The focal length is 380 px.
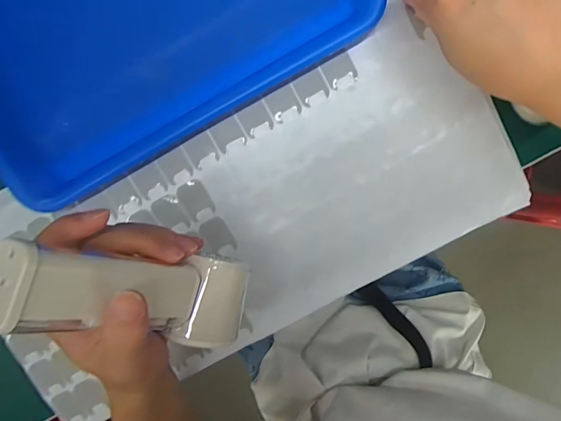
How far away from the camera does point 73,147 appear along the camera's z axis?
50.1 cm

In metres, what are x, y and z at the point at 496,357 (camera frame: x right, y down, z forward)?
(0.671, 0.458, 1.129)

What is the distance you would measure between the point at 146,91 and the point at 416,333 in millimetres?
508

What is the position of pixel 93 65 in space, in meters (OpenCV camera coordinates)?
(-0.235, -0.184, 0.510)

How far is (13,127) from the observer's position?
1.315ft

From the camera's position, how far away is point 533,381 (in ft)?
3.54

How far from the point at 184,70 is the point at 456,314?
54.7 centimetres

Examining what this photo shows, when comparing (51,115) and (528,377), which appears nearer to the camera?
(51,115)

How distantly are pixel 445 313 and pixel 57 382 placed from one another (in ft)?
1.43

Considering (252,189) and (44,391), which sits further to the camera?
(44,391)

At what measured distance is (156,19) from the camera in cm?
55.5

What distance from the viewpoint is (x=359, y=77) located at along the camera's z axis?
0.31 metres

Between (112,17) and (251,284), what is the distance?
15.26 inches

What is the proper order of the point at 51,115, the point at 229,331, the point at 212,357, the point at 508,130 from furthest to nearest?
the point at 51,115, the point at 212,357, the point at 508,130, the point at 229,331

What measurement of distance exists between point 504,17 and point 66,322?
0.931 feet

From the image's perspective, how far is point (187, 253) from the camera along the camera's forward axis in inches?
9.74

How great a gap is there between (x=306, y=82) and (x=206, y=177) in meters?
0.12

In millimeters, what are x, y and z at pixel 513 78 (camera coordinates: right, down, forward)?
(137, -78, 212)

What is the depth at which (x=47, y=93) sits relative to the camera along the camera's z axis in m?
0.45

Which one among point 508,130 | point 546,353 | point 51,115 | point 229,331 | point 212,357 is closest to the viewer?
point 229,331

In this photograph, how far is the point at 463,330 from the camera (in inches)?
18.53

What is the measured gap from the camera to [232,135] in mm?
327

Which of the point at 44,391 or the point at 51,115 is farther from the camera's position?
the point at 51,115
